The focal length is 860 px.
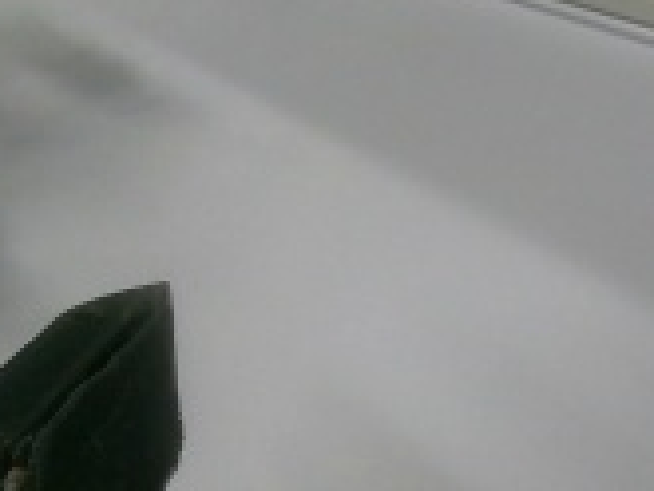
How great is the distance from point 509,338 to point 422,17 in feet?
0.51

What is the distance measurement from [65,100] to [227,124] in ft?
0.28

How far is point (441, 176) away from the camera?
24.7 centimetres

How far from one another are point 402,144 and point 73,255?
10.7 cm

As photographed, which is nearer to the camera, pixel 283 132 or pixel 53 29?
pixel 283 132

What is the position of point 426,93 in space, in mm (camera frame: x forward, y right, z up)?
(279, 32, 49)

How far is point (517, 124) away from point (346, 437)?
113mm

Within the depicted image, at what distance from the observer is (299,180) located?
26.6 cm

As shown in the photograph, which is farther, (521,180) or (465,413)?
(521,180)

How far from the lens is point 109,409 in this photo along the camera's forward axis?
78 millimetres

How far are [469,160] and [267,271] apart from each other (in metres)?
0.07

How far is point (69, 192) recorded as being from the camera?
30.1 centimetres

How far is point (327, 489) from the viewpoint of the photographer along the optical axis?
18.4 centimetres

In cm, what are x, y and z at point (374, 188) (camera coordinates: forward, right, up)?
(25.3, 1.4, 1.7)

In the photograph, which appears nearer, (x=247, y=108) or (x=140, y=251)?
(x=140, y=251)

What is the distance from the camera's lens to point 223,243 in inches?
10.06

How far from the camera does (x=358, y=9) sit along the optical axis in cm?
33.1

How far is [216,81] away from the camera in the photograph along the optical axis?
32.5cm

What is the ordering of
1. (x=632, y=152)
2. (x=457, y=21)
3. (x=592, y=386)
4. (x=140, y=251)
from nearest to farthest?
(x=592, y=386) < (x=632, y=152) < (x=140, y=251) < (x=457, y=21)

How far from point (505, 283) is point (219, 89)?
15.2 cm

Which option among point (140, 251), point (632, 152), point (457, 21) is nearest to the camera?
point (632, 152)

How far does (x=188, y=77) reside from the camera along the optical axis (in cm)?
33.4

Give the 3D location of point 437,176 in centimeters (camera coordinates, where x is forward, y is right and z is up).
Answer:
(24.7, 3.2, 2.0)
